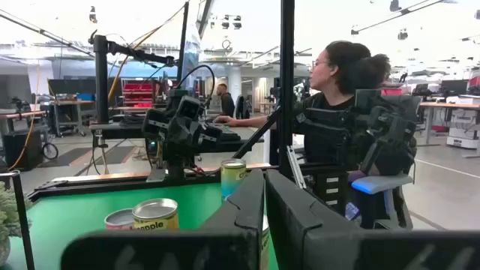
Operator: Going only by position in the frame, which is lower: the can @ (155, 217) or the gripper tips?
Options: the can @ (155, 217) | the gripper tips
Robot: the can @ (155, 217)
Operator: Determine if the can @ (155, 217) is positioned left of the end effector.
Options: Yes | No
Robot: Yes
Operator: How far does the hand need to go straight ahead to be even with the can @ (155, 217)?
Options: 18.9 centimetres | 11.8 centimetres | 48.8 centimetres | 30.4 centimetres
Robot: 18.9 centimetres
